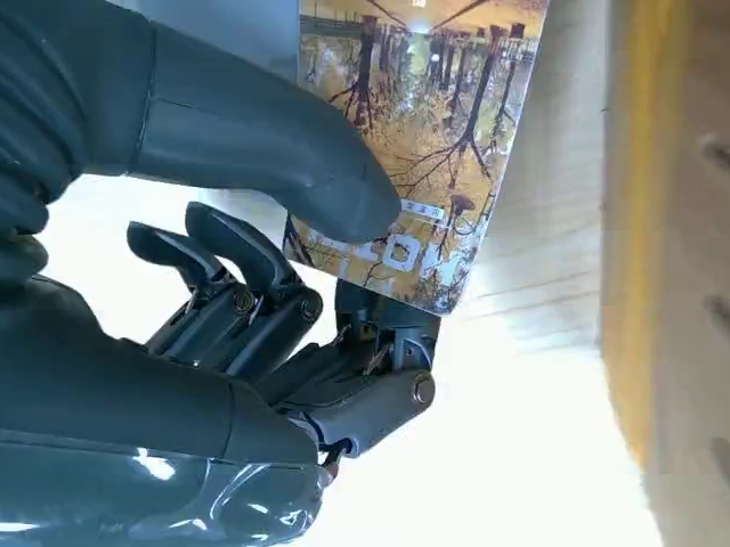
Q1. Which has the lower depth value, pixel (569, 161) or pixel (448, 327)?
A1. pixel (569, 161)

Q2. Is pixel (445, 389) less than 100 millimetres from the camera?
A2. no

Q3. What's the depth to pixel (542, 329)? [mm]
A3. 175

Q4. Distance between pixel (542, 329) and pixel (445, 389) please
[mm]
A4. 45

Q5. Of pixel (516, 386) and pixel (608, 221), which is a longer way from the camera?
A5. pixel (516, 386)

